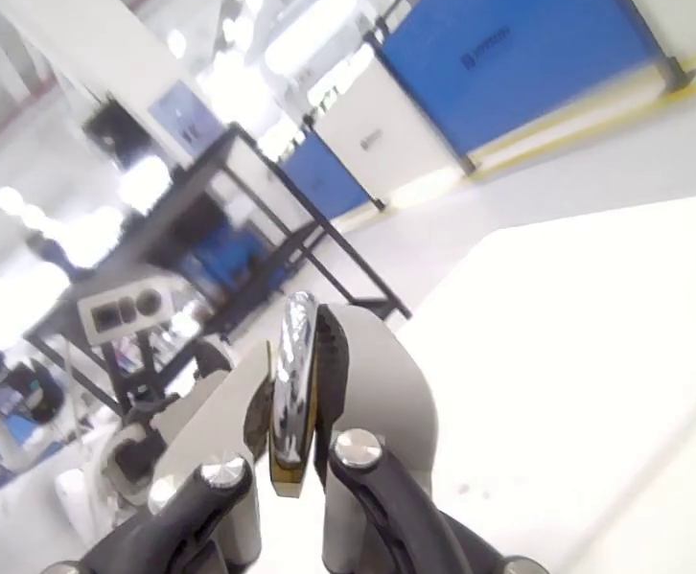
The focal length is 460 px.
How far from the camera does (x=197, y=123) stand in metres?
2.454

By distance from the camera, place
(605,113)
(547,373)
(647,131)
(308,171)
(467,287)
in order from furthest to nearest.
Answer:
(308,171) > (605,113) > (647,131) > (467,287) > (547,373)

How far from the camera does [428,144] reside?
3.279 m

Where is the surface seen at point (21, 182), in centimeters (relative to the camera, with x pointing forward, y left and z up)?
(443.5, 327.8, 107.3)

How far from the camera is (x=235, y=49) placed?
4.902 m

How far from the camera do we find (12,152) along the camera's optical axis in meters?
4.374

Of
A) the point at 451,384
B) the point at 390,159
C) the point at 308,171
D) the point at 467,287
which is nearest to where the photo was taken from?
the point at 451,384

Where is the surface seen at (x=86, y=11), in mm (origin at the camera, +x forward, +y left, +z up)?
(2254, 1274, 1353)

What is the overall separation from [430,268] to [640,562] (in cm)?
229.6

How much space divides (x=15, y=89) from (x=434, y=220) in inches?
148.92

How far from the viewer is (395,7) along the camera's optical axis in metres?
2.746

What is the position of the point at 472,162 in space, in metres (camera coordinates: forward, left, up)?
(3.213, -0.804, 0.811)

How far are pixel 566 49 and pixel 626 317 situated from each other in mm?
2394

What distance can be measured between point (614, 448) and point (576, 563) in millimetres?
85

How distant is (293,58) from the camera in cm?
488.4

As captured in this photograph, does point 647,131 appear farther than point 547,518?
Yes

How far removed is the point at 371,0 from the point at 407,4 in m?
2.245

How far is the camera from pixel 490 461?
381 millimetres

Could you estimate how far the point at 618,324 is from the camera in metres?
0.406

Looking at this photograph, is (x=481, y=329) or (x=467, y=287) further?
(x=467, y=287)

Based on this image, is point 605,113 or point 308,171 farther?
point 308,171

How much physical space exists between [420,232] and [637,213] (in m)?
2.646

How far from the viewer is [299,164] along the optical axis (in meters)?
4.237
